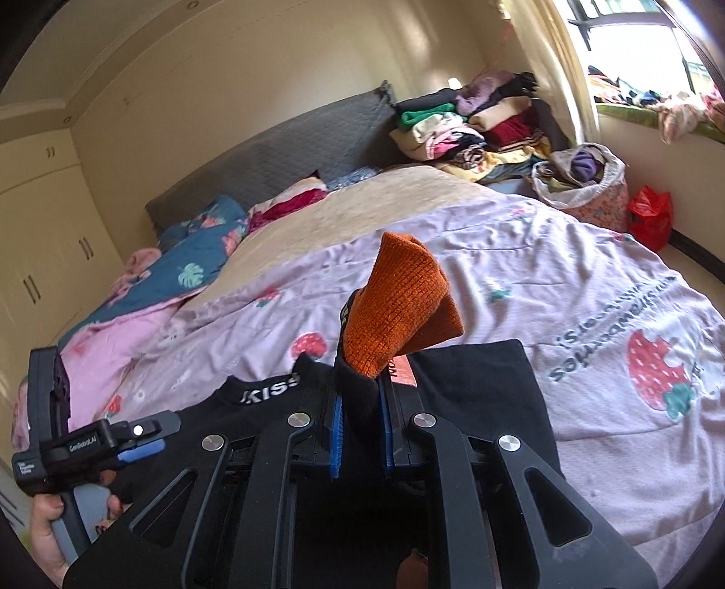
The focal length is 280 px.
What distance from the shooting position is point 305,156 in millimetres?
1760

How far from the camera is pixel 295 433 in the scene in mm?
71

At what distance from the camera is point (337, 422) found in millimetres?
78

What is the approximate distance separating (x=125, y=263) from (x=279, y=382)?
9.529ft

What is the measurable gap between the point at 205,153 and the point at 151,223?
2.697 ft

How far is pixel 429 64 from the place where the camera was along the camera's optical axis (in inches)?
64.91

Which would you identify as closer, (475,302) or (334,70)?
(475,302)

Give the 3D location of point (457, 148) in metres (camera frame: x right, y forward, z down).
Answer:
(0.535, 1.306, -0.818)

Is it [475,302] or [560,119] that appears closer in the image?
[475,302]

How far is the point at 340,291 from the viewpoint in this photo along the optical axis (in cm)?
52.9

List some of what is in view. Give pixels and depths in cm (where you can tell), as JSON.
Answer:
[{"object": "red bag", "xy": [650, 218]}, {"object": "blue leaf-print quilt", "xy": [200, 263], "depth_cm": 98.8}]

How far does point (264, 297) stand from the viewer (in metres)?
0.610

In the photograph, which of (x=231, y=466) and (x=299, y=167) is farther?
(x=299, y=167)

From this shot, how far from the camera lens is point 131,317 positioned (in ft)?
2.352

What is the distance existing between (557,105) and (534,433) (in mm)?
1783

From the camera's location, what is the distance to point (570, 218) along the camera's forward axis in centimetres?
43.8

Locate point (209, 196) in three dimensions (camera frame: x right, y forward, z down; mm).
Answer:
(-1147, 1794, -767)

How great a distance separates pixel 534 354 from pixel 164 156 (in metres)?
2.713
